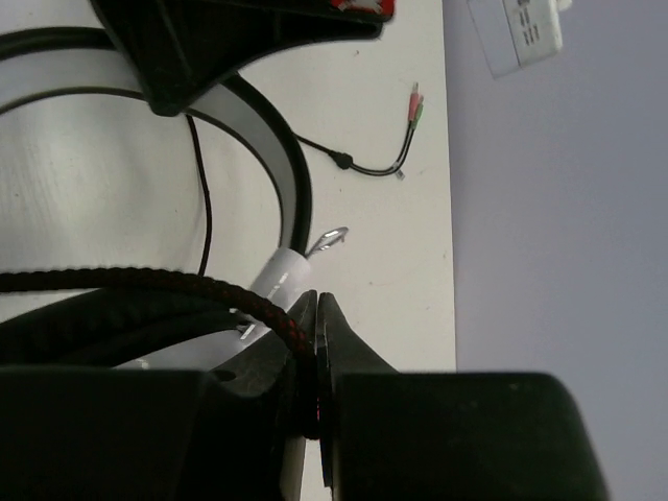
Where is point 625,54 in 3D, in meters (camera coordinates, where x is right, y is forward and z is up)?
(0.299, 0.414, 0.207)

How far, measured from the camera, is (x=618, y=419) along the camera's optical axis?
50.3cm

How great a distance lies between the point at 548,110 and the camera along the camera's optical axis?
479mm

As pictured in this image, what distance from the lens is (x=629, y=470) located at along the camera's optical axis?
1.665 ft

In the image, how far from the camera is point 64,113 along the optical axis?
0.915 feet

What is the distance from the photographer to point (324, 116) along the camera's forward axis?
42.7cm

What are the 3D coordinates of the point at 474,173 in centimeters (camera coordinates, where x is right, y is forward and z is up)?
(19.5, 56.8, 11.6)

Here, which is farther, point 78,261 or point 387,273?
point 387,273

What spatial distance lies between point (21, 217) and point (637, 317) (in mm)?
596

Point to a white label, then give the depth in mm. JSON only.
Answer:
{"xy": [518, 31], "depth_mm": 130}

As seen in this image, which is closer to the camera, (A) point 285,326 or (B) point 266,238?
(A) point 285,326

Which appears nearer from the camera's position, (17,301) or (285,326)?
(285,326)

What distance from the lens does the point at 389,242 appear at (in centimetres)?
51.7

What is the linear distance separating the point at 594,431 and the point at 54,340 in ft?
2.05

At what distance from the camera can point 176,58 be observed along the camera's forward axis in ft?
0.56

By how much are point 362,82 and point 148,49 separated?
33.1 cm

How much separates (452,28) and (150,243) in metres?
0.48

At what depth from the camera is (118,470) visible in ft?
0.10

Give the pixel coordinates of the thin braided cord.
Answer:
[157,280]
